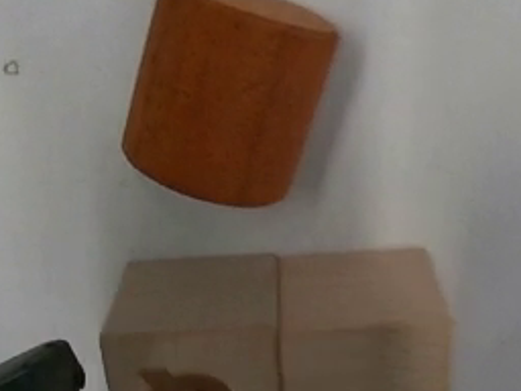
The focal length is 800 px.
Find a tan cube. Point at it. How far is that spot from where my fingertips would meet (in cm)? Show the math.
Where the fingertips would meet: at (301, 362), depth ≈ 14.9 cm
Tan cube: at (365, 316), depth ≈ 13.7 cm
Forward = object depth − fingertip depth = 13.7 − 14.9 = -1.2 cm
Right of the fingertips ≈ 1.1 cm
Down from the fingertips ≈ -0.9 cm
Total distance = √(forward² + right² + down²) = √((-1.2)² + 1.1² + (-0.9)²) = 1.9 cm
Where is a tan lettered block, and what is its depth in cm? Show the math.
Location: (188, 337)
Edge pixels: (105, 367), (276, 360)
Apparent size = √((276 − 105)² + (367 − 360)²) = 171 px
Actual size ≈ 2.9 cm
Depth = focal length × actual size / apparent size = 800 × 2.9 / 171 = 13.6 cm
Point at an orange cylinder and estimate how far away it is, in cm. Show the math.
Location: (239, 58)
Edge pixels: (141, 66), (310, 120)
Apparent size = √((310 − 141)² + (120 − 66)²) = 177 px
Actual size ≈ 2.7 cm
Depth = focal length × actual size / apparent size = 800 × 2.7 / 177 = 12.2 cm
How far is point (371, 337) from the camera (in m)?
0.134
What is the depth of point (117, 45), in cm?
14.0
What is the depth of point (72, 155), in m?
0.149
